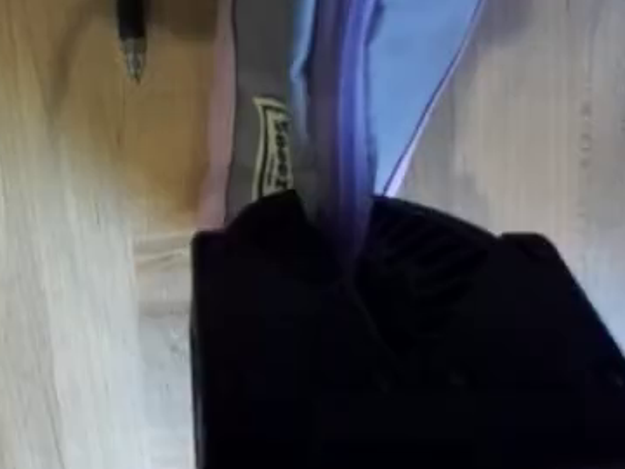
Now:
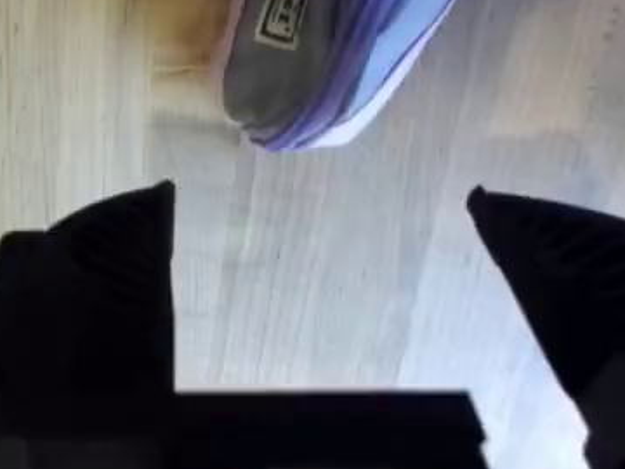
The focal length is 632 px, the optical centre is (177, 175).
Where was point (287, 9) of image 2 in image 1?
moved
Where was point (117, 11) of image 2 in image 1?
[88, 208]
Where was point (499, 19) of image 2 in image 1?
[472, 163]
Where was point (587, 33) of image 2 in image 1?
[564, 164]
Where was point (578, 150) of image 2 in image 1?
[583, 277]
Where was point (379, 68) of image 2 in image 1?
moved
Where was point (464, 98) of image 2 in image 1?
hidden
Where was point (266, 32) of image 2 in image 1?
moved
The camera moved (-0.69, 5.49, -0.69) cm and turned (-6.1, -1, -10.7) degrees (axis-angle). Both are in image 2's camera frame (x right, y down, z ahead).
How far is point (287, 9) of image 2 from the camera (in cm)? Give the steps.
Match in image 1: it moved, so can't triangulate
Depth by eye ~ 21.2 cm
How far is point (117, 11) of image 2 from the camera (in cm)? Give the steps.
Match in image 1: (88, 208)
Lens distortion: small
Corrected for the turn = (88, 208) rotated by (6.1, 1, 10.7) degrees = (101, 125)
Disparity in y = 125 - 11 = 114 px
Pixels from centre = 125 - 175 = -50 px
Depth = (focal length * move down - pixels from centre * move ahead) / disparity = (632 * 5.49 - (-50) * (-0.69)) / 114 = (3469.68 - 34.5) / 114 = 3435.18 / 114 = 30.1 cm
